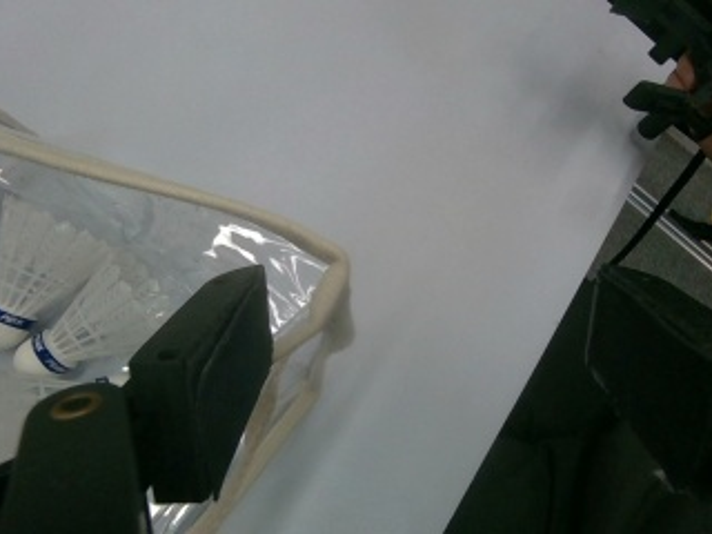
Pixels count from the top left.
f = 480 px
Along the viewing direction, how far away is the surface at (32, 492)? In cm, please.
5.1 cm
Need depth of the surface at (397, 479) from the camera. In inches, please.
12.4 in
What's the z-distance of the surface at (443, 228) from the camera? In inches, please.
15.4 in
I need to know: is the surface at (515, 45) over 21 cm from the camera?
Yes
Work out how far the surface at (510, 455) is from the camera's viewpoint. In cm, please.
49.0 cm
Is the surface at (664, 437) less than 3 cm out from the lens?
No
